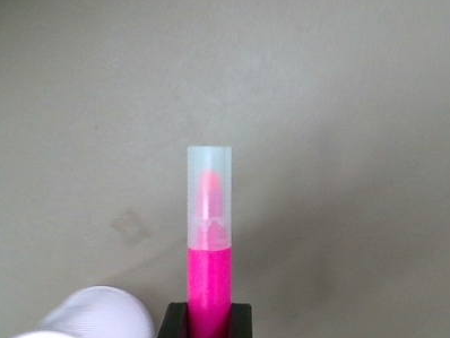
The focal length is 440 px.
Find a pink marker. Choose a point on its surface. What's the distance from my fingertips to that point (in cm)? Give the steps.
Where the fingertips would meet: at (207, 329), depth ~ 16.4 cm
Pink marker: at (207, 162), depth ~ 15.3 cm
Ahead = object depth - fingertip depth = 15.3 - 16.4 = -1.1 cm
Right of the fingertips ~ 0.1 cm
Down from the fingertips ~ -6.3 cm
Total distance = sqrt(ahead**2 + right**2 + down**2) = sqrt((-1.1)**2 + 0.1**2 + (-6.3)**2) = 6.4 cm
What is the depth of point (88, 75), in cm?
35.1
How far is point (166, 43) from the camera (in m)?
0.347
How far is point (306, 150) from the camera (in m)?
0.349
